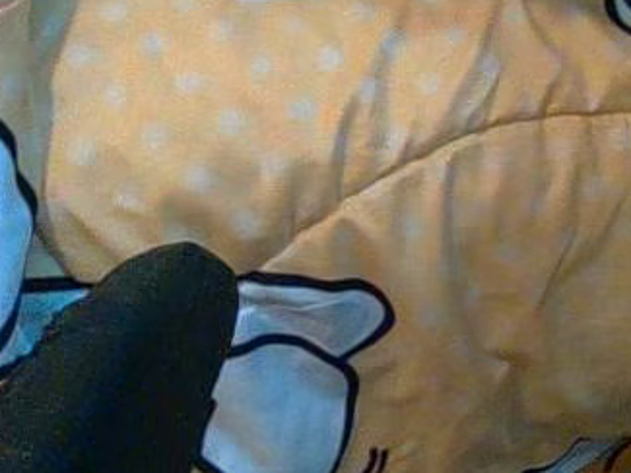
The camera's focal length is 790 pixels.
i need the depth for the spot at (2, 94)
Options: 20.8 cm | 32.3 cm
32.3 cm
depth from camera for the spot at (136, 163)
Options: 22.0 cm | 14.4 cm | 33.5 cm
33.5 cm
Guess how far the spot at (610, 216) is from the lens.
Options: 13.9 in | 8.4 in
13.9 in
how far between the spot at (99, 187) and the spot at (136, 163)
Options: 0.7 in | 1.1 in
0.7 in
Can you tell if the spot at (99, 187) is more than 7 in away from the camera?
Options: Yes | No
Yes
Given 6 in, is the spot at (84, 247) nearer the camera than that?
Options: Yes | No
No
